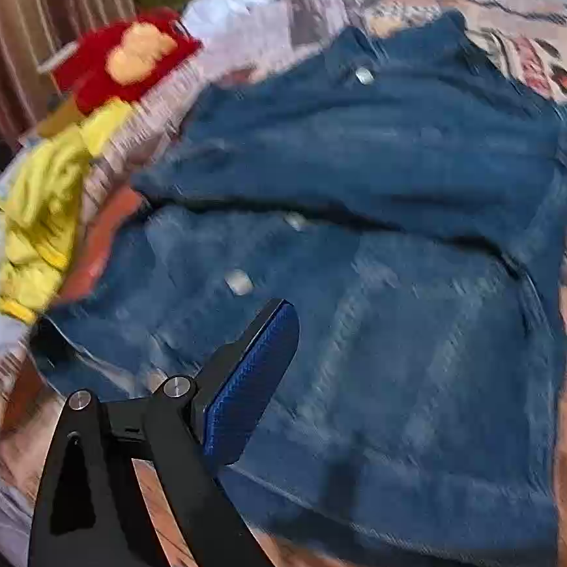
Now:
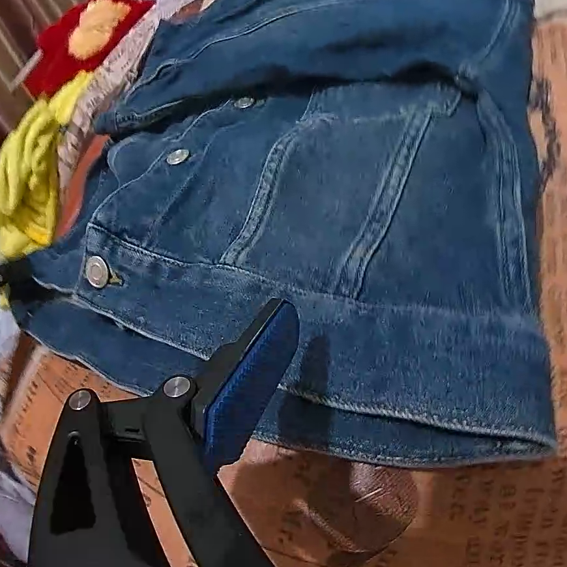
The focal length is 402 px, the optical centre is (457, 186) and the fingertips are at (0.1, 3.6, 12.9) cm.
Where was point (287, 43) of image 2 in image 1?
[347, 176]
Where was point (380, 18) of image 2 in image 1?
[440, 173]
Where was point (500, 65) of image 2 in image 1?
[544, 246]
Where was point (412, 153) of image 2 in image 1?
[464, 333]
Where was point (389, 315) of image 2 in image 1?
[447, 485]
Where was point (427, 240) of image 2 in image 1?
[475, 418]
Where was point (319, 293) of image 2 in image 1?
[388, 458]
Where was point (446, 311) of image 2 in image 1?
[491, 487]
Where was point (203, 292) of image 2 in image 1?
[284, 441]
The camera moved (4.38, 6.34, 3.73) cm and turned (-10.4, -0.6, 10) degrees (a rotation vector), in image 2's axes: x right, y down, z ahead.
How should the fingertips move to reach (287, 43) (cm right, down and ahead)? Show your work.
Same point in image 1: (347, 176)
Lens distortion: too large to triangulate
Depth by eye ≈ 29.6 cm
Right of the camera ≈ -14.2 cm
Down from the camera ≈ -11.8 cm
Offset = (right, down, depth) - fingertips = (-14.2, -11.8, 29.6) - (0.1, 3.6, 12.9) = (-14.3, -15.4, 16.7) cm
Between the fingers? no
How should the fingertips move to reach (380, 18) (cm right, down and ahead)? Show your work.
Same point in image 1: (440, 173)
Lens distortion: too large to triangulate
Depth by eye ≈ 29.5 cm
Right of the camera ≈ -6.2 cm
Down from the camera ≈ -13.4 cm
Offset = (right, down, depth) - fingertips = (-6.2, -13.4, 29.5) - (0.1, 3.6, 12.9) = (-6.3, -17.0, 16.6) cm
Between the fingers? no
